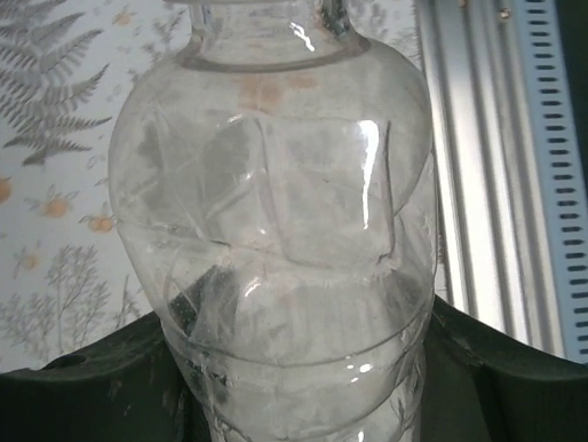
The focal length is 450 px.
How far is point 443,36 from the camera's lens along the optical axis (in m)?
0.381

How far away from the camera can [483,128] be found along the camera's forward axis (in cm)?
37.1

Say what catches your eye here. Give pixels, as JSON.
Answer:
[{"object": "clear unlabelled bottle", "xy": [279, 233]}]

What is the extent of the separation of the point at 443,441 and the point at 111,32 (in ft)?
1.220

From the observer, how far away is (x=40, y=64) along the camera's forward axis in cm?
34.5

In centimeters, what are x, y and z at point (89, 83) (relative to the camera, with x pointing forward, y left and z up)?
(34.6, 15.6, 10.6)

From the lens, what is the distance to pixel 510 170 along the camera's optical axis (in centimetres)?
36.8

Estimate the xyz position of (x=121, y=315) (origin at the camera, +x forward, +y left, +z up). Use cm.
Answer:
(32.3, 12.3, -6.7)

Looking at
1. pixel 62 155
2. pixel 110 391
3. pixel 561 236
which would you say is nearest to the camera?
pixel 110 391

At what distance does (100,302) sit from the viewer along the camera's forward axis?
0.323m

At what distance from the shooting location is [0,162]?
1.088ft

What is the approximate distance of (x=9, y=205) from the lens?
0.328m

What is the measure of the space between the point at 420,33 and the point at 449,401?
1.197 feet

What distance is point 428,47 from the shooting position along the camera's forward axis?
1.240 ft

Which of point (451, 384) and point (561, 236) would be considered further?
point (561, 236)

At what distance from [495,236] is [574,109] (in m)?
0.140

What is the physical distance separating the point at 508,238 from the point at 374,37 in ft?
0.658

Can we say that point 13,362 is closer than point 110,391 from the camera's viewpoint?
No
